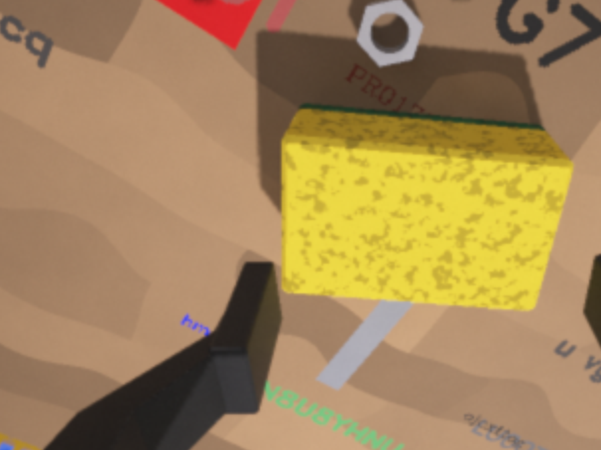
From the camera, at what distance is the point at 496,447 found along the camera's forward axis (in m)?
0.264

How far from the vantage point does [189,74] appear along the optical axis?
19.1cm

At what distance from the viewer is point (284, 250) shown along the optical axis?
0.585 ft

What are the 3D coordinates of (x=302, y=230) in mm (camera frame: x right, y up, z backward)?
(2, -2, -173)

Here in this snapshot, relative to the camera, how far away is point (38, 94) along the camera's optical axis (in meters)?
0.205

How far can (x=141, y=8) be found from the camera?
0.600 ft

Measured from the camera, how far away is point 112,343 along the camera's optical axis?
26.2cm

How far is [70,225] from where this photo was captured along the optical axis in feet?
0.760

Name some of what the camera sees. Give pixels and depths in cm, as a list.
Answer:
- nut (389, 52): 16.8 cm
- sponge (419, 207): 16.2 cm

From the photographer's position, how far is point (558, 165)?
148 millimetres

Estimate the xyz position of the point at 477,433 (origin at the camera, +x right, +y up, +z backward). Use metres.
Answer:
(0.092, -0.108, -0.261)
